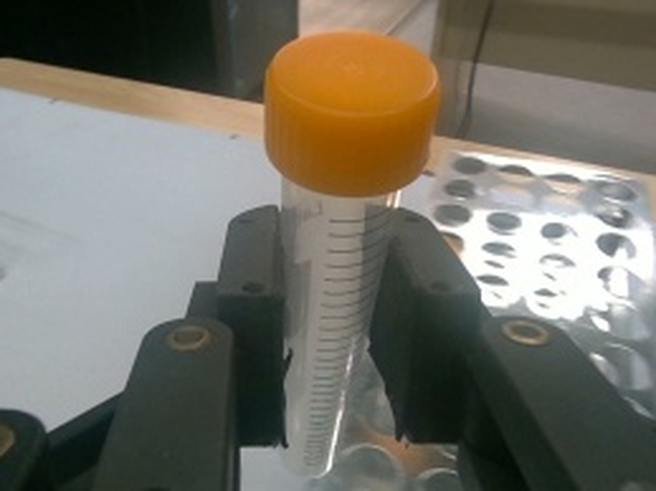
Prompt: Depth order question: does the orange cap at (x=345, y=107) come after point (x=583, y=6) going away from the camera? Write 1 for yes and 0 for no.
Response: 0

